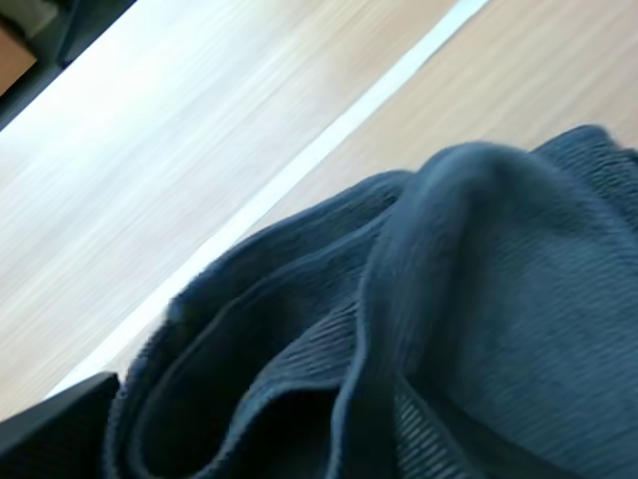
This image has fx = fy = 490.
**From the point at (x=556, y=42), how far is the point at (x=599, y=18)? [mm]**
19 mm

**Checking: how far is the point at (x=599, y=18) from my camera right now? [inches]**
8.3 in

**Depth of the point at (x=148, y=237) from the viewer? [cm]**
25.3 cm

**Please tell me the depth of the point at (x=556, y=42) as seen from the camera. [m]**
0.214 m

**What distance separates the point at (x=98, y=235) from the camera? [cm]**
26.8 cm

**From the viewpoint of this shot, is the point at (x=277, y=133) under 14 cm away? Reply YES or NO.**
NO

